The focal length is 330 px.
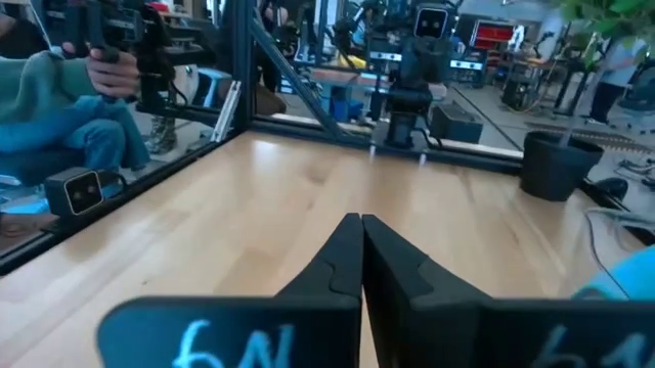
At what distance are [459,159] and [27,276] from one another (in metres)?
0.701

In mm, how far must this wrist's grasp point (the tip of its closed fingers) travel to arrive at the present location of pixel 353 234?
19

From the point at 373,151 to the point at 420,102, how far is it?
0.458 feet

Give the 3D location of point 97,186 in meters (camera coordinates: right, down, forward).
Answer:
(-0.281, 0.003, 0.399)

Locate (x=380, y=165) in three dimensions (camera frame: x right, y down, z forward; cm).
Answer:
(10.3, -3.9, 66.5)

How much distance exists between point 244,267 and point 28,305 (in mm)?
181

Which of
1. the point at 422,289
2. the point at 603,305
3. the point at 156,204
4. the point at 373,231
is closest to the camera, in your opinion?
the point at 603,305

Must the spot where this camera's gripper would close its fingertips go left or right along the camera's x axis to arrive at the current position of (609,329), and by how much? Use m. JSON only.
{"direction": "right", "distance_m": 0.019}

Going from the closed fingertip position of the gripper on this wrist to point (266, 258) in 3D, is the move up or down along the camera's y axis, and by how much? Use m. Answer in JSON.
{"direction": "down", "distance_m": 0.064}

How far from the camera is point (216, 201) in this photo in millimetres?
470

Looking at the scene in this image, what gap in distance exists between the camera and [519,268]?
1.304 feet

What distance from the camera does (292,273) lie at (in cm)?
35.0

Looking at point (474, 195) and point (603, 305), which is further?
point (474, 195)

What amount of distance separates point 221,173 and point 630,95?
19.673 ft

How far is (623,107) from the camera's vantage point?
4587mm

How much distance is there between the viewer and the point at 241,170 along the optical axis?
57.9 cm

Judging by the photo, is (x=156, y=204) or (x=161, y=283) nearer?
(x=161, y=283)

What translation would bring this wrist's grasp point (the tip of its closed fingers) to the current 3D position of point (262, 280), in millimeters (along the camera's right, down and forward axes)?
(-78, 79, 227)

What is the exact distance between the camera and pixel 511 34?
4.466 m

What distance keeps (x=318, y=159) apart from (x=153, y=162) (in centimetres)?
29.5

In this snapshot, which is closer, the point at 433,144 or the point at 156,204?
the point at 156,204

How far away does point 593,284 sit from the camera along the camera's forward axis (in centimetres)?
29.3

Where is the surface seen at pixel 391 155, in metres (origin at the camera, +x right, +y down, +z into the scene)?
(0.136, -0.062, 0.722)

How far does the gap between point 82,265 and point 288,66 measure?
0.537 meters

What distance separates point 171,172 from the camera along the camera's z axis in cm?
53.7

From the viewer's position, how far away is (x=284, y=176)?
1.869 ft

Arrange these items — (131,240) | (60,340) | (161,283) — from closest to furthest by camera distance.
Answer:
(60,340), (161,283), (131,240)
